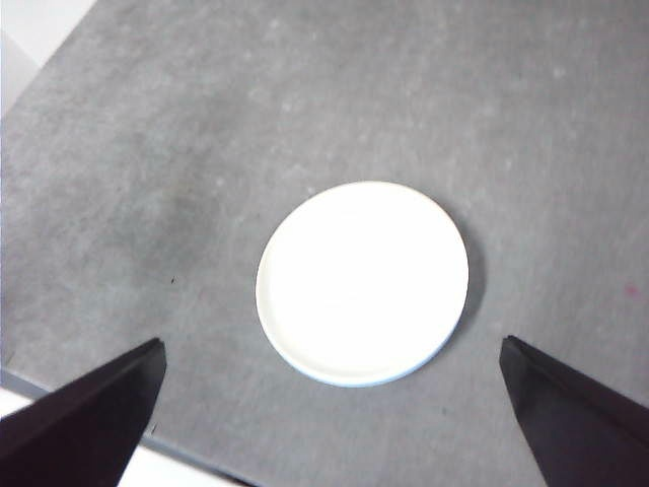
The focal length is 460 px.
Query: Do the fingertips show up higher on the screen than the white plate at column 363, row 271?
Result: No.
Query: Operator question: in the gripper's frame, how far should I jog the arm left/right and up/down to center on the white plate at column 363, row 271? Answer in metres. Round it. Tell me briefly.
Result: You'd move 0.03 m right and 0.12 m down.
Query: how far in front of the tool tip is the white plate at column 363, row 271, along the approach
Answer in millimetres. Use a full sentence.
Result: In the gripper's forward direction, the gap from the tips to the white plate at column 363, row 271 measures 313 mm.
